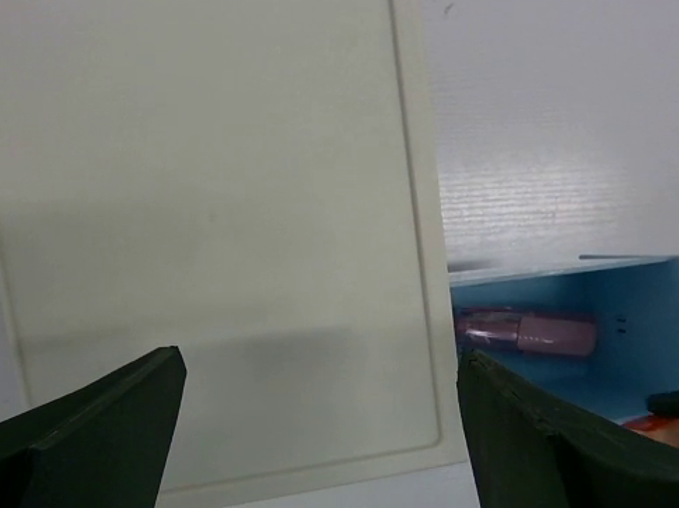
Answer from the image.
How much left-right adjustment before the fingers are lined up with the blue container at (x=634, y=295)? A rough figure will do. Right: 6 inches
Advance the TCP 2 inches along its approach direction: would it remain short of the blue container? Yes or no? Yes
